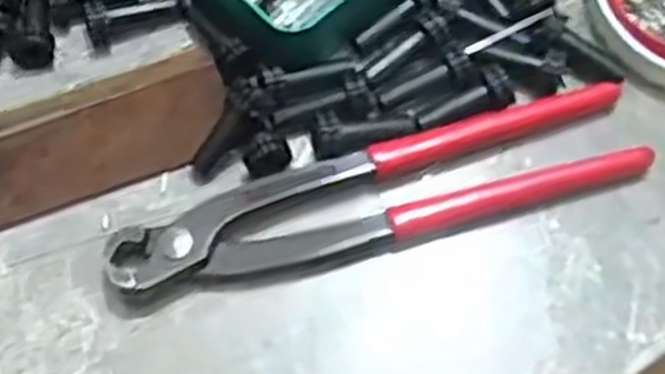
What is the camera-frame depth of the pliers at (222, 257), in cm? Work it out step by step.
Edges: (120, 295), (651, 149)
True size across the view ≈ 20.1 cm
Size in the image = √((651 − 120)² + (295 − 149)²) = 551 px
Focal length ≈ 970 px
Depth = focal length × true size ÷ size in the image = 970 × 20.1 ÷ 551 = 35.4 cm
